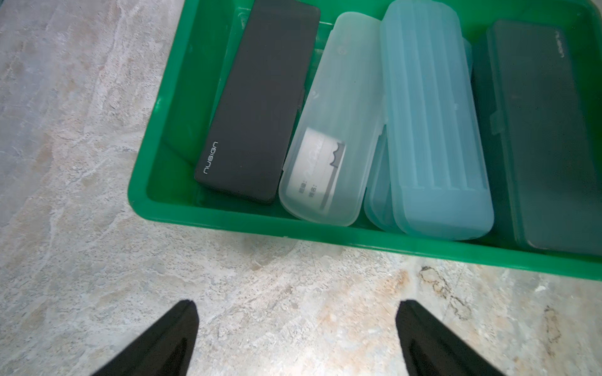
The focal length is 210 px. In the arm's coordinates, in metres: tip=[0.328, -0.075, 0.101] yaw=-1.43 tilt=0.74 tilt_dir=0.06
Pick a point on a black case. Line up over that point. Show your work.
Black case: pixel (239, 167)
Spot straight below the gripper: (290, 280)
Error right in the image ~ -0.044 m
Error up in the image ~ 0.086 m
Image right, in the arm's axes = (cos(yaw), sin(yaw)) = (cos(-1.43), sin(-1.43)) = (0.140, -0.990)
Image up, in the arm's axes = (-sin(yaw), cos(yaw)) = (0.990, 0.140)
Move = error right * image right + error up * image up = -0.044 * (0.140, -0.990) + 0.086 * (0.990, 0.140) = (0.079, 0.056) m
Goal = tip + move = (0.328, -0.075) + (0.079, 0.056) = (0.407, -0.019) m
Length of the move = sqrt(0.079**2 + 0.056**2) = 0.097 m
Already lined up (within 0.02 m)? 0.097 >= 0.02, so no
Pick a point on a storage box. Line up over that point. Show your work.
Storage box: pixel (166, 196)
Spot straight below the gripper: (290, 280)
Error right in the image ~ -0.092 m
Error up in the image ~ 0.059 m
Image right, in the arm's axes = (cos(yaw), sin(yaw)) = (cos(-1.43), sin(-1.43)) = (0.140, -0.990)
Image up, in the arm's axes = (-sin(yaw), cos(yaw)) = (0.990, 0.140)
Move = error right * image right + error up * image up = -0.092 * (0.140, -0.990) + 0.059 * (0.990, 0.140) = (0.046, 0.099) m
Goal = tip + move = (0.328, -0.075) + (0.046, 0.099) = (0.374, 0.024) m
Length of the move = sqrt(0.046**2 + 0.099**2) = 0.109 m
Already lined up (within 0.02 m)? 0.109 >= 0.02, so no
